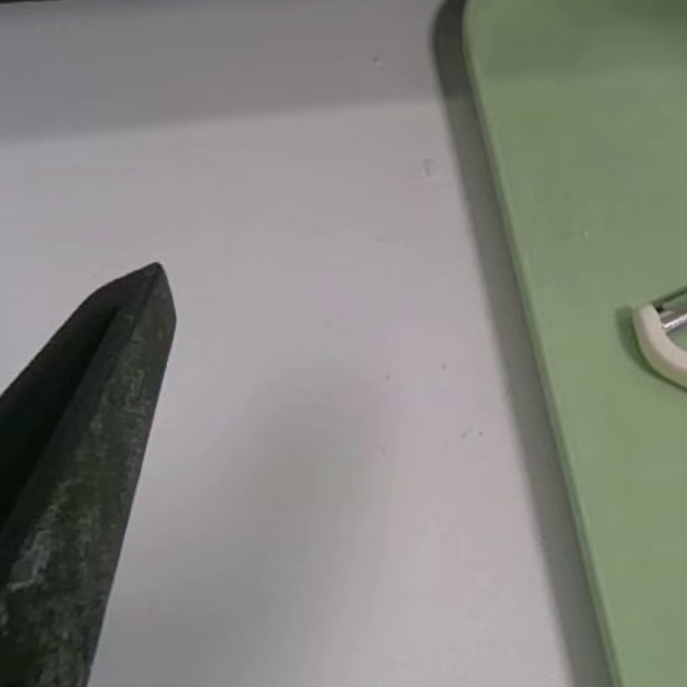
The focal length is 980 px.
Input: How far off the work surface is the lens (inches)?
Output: The camera is at 9.6 inches.
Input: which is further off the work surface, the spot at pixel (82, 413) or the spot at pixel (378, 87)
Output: The spot at pixel (82, 413) is higher.
